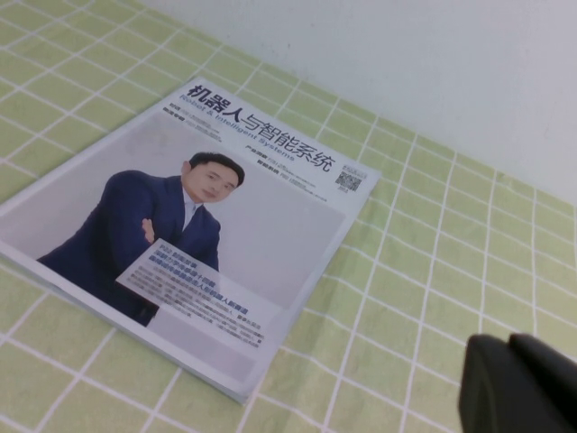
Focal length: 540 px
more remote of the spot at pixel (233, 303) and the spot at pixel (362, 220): The spot at pixel (362, 220).
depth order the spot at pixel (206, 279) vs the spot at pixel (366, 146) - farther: The spot at pixel (366, 146).
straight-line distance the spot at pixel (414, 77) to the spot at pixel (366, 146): 0.093 metres.
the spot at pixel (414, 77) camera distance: 0.586 metres.
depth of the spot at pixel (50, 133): 0.444 metres.
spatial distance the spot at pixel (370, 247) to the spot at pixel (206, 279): 0.155 metres.
